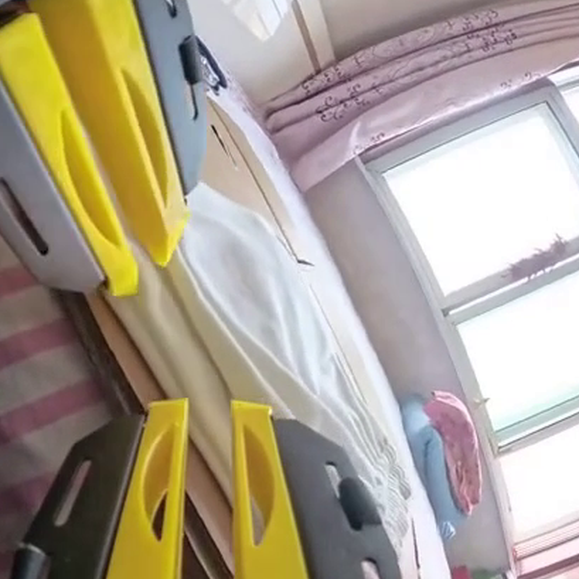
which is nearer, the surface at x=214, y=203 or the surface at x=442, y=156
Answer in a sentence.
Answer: Checking the surface at x=214, y=203 against the surface at x=442, y=156, the one with less depth is the surface at x=214, y=203.
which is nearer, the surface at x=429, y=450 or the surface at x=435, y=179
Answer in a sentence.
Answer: Checking the surface at x=429, y=450 against the surface at x=435, y=179, the one with less depth is the surface at x=429, y=450.
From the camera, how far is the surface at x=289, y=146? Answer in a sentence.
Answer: Measured from the camera, the surface at x=289, y=146 is 2.72 m away.
